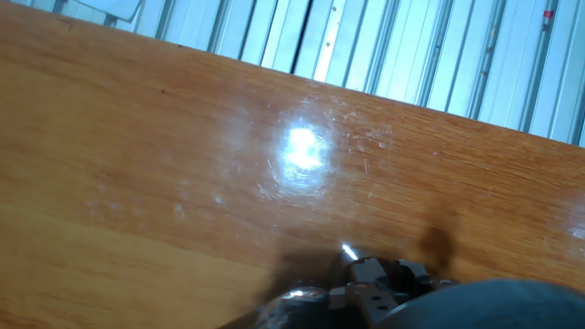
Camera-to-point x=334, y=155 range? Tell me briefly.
About 38.2 cm from the camera.
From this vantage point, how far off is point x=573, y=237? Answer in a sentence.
Its depth is about 37.5 cm.
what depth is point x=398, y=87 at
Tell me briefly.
Looks like 38.9 cm.
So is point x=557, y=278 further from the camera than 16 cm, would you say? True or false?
True.
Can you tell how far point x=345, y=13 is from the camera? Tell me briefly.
Estimated at 39.5 cm.
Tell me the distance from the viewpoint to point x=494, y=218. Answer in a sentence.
That's 37.7 cm.
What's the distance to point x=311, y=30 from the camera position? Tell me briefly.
Somewhere near 39.4 cm.
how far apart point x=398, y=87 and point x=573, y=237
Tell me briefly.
Roughly 19.4 cm.
